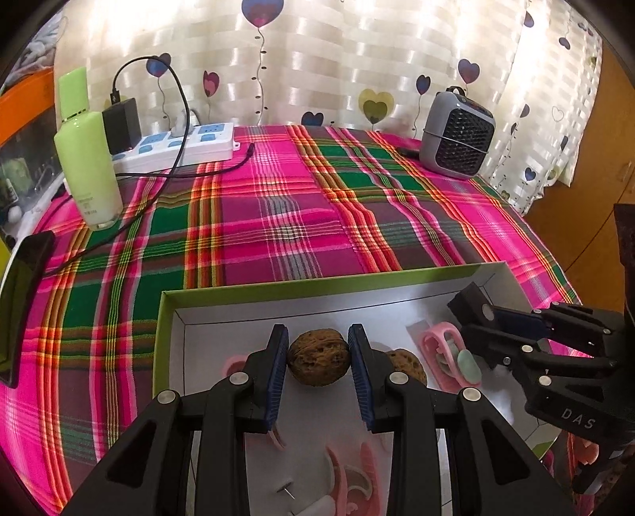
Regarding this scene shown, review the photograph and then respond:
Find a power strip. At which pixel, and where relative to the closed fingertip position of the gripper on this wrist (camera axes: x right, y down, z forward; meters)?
(190, 146), offset (-0.143, -0.174, 0.093)

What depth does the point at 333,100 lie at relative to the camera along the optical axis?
36.5cm

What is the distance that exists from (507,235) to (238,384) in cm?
35.2

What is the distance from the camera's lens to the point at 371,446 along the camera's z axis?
0.092 meters

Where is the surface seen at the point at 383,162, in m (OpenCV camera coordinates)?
(0.091, -0.148, 0.308)

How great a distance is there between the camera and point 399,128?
424 mm

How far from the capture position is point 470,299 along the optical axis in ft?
0.439

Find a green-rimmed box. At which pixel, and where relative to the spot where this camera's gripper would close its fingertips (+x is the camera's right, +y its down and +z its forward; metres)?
[317,283], offset (0.000, -0.028, -0.008)

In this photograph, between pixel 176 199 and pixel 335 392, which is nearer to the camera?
pixel 335 392

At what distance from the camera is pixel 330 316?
0.146 metres

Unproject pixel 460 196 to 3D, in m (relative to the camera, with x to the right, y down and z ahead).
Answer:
(0.204, -0.104, 0.293)

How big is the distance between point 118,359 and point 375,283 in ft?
0.534

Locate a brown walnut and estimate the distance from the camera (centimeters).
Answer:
[318, 363], 10.4 centimeters

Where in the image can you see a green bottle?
(87, 158)

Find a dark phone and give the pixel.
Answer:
[20, 309]

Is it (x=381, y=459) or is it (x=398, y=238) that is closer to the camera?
(x=381, y=459)

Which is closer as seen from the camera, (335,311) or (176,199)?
(335,311)

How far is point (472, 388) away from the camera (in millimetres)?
65

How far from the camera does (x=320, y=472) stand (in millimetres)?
90

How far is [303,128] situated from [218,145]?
167 mm

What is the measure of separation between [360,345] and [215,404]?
0.062 m

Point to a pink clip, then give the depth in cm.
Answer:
(440,353), 12.4 cm

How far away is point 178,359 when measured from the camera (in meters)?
0.107
